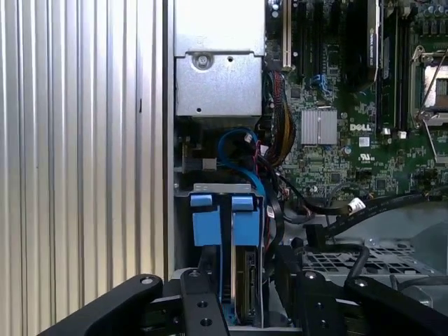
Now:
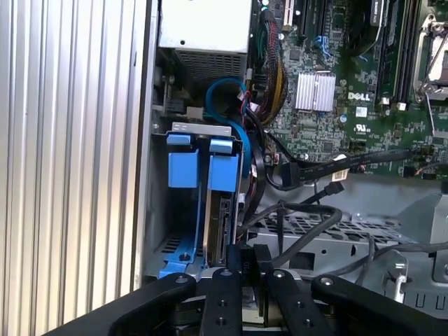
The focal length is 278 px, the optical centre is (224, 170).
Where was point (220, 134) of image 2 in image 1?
[241, 191]
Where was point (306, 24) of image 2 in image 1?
[304, 63]
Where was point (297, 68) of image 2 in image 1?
[298, 105]
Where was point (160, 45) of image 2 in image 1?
[178, 114]
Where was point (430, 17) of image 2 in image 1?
[419, 49]
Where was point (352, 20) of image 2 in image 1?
[347, 58]
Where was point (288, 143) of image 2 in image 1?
[297, 177]
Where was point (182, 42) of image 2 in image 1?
[198, 109]
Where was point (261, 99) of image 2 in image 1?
[269, 140]
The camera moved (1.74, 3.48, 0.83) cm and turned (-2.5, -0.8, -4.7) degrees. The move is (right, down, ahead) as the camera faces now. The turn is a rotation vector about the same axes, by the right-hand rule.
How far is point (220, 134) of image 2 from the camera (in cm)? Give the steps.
In image 1: (241, 191)
Lens distortion: small
Corrected for the turn = (241, 191) rotated by (2.5, 0.8, 4.7) degrees = (244, 180)
Disparity in y = 180 - 134 = 46 px
Pixels from centre = 180 - 170 = 10 px
Depth = (focal length * move down - pixels from centre * move ahead) / disparity = (278 * 3.48 - 10 * 0.83) / 46 = (967.44 - 8.3) / 46 = 959.14 / 46 = 20.9 cm
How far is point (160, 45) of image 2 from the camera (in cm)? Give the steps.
In image 1: (178, 114)
Lens distortion: small
Corrected for the turn = (178, 114) rotated by (2.5, 0.8, 4.7) degrees = (187, 98)
Disparity in y = 98 - 45 = 53 px
Pixels from centre = 98 - 170 = -72 px
Depth = (focal length * move down - pixels from centre * move ahead) / disparity = (278 * 3.48 - (-72) * 0.83) / 53 = (967.44 - (-59.76)) / 53 = 1027.2 / 53 = 19.4 cm
